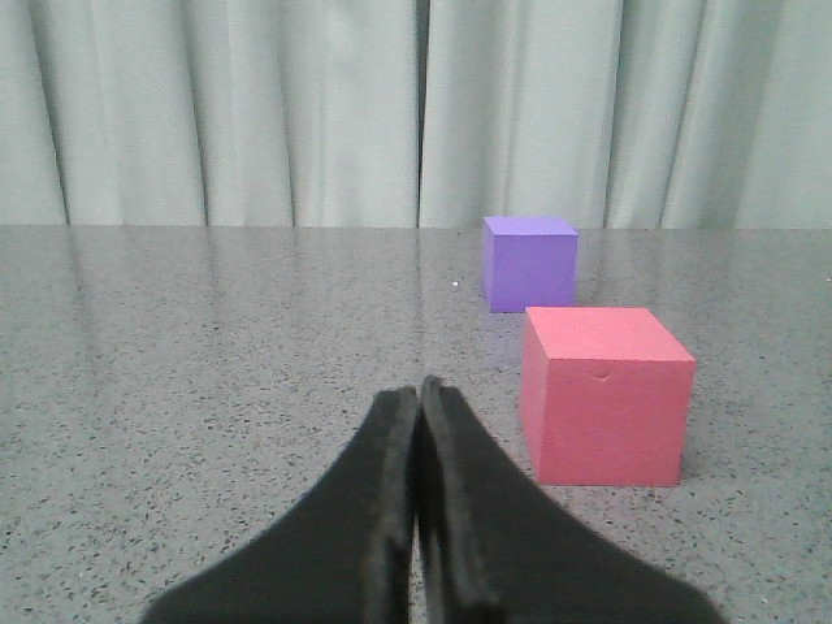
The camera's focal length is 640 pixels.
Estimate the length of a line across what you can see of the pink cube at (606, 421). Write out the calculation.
Physical span ~ 8.0 cm
Edges: (605, 483), (609, 308)
Span in the image = sqrt((609 - 605)**2 + (483 - 308)**2) = 175 px
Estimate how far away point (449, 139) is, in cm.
68.9
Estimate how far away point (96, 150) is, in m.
0.70
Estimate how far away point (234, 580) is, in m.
0.06
